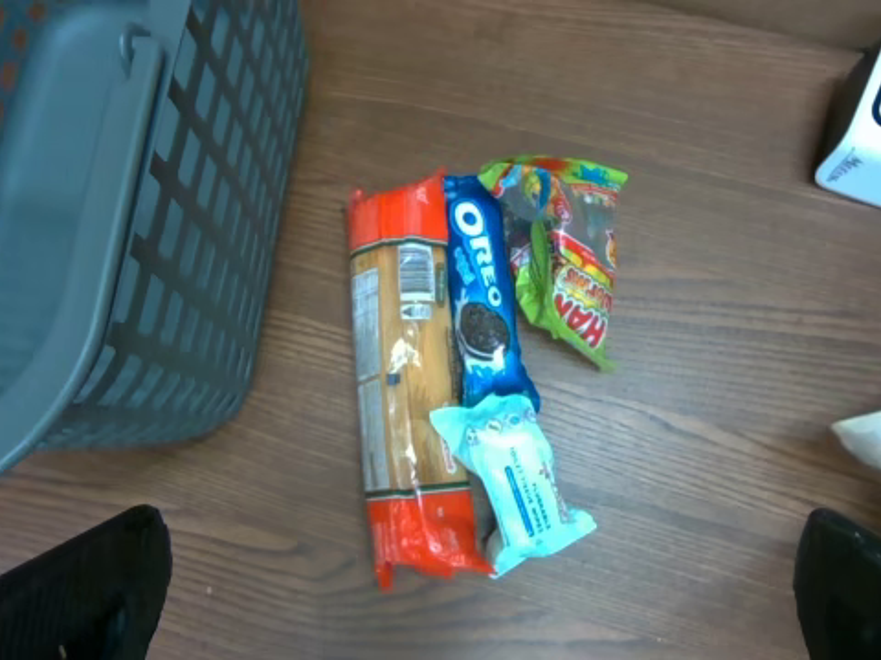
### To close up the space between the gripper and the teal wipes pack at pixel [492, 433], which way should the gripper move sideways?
right

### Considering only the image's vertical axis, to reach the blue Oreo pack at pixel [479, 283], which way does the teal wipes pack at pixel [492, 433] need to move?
up

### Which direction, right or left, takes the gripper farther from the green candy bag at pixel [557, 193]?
left

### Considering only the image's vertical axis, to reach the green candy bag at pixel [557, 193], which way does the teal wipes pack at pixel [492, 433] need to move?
up

